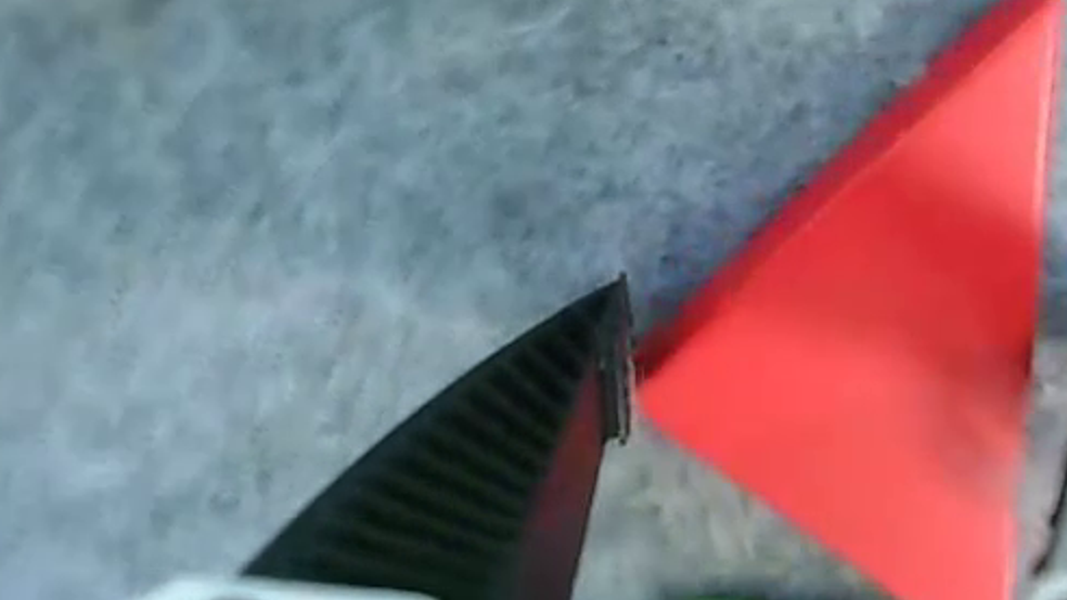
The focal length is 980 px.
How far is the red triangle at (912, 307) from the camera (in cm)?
11.1
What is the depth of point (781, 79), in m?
0.11
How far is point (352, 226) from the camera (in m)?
0.12
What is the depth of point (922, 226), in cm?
10.6
